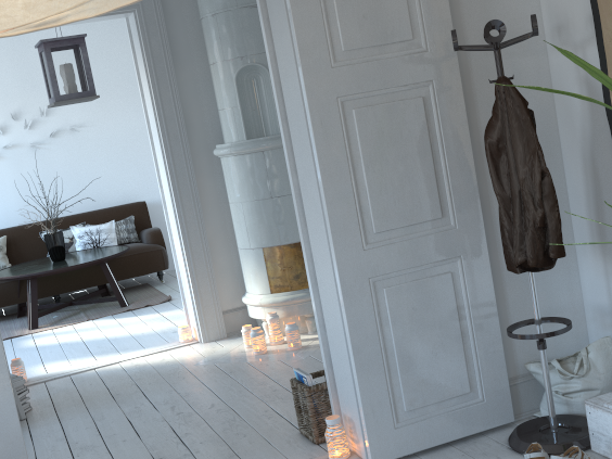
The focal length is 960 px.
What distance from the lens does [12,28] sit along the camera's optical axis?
1.05 m

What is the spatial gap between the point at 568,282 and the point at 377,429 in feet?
3.59

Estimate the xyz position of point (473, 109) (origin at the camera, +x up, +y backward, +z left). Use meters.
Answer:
(0.50, -4.00, -0.70)

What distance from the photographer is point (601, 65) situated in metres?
3.74

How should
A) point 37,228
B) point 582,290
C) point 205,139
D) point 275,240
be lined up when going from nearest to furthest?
point 582,290
point 275,240
point 205,139
point 37,228

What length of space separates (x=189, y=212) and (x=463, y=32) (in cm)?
314

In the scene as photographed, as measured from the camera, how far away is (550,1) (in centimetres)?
401

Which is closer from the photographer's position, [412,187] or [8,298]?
[412,187]

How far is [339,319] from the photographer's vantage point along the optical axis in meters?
3.88

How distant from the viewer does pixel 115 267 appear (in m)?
9.54

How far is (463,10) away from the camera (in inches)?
156

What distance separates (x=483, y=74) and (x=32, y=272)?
18.4ft

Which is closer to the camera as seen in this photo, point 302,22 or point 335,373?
point 302,22

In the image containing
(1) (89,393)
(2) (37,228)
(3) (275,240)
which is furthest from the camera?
(2) (37,228)

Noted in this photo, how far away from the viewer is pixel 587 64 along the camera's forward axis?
271 cm

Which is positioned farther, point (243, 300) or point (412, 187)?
point (243, 300)

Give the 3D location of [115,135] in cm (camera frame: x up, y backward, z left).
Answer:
(102, -1044, 206)

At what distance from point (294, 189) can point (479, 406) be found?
119cm

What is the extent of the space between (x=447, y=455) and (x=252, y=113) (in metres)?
3.15

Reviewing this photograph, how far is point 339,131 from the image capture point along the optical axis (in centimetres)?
372

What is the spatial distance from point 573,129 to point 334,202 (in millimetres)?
1108

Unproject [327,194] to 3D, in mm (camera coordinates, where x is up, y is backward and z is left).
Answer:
(134, -3716, -82)

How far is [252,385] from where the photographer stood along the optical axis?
543 centimetres
